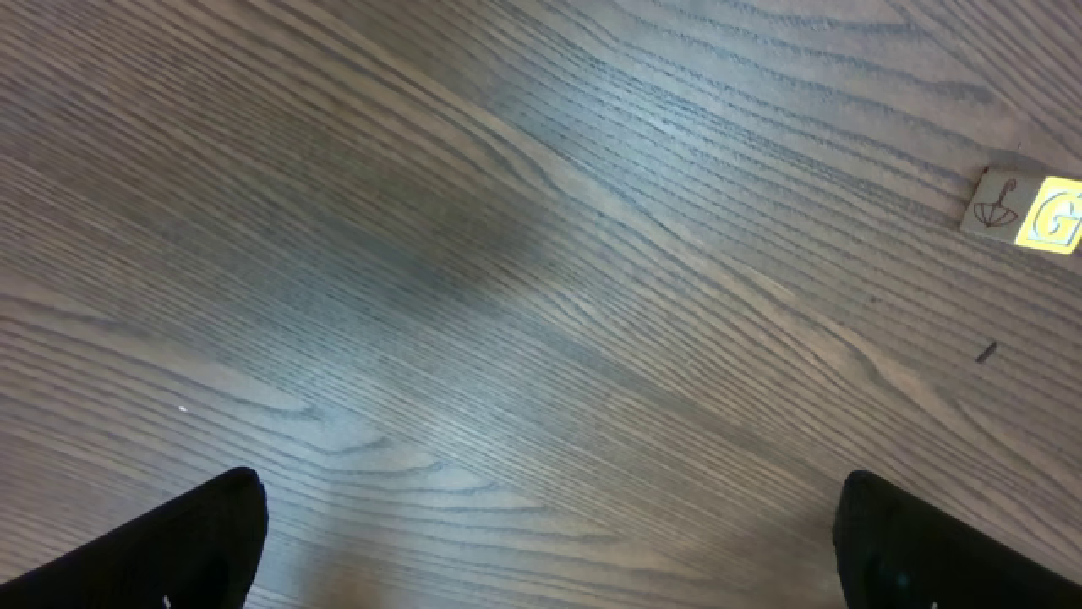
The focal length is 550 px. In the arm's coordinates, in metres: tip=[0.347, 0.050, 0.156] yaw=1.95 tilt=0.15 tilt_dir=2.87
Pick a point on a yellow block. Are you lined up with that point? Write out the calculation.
Yellow block: at (1050, 234)
Where the gripper would land: (507, 261)
Gap right in the image ≈ 0.232 m
Gap up in the image ≈ 0.020 m
Image right, in the arm's axes = (cos(yaw), sin(yaw)) = (cos(1.95), sin(1.95)) = (-0.370, 0.929)
Image up, in the arm's axes = (-sin(yaw), cos(yaw)) = (-0.929, -0.370)
Move = gap right * image right + gap up * image up = 0.232 * (-0.370, 0.929) + 0.020 * (-0.929, -0.370) = (-0.104, 0.208) m
Goal = tip + move = (0.347, 0.050) + (-0.104, 0.208) = (0.243, 0.258) m
Length of the move = sqrt((-0.104)^2 + 0.208^2) = 0.233 m
Lined up (within 0.02 m)? 0.233 >= 0.02, so no
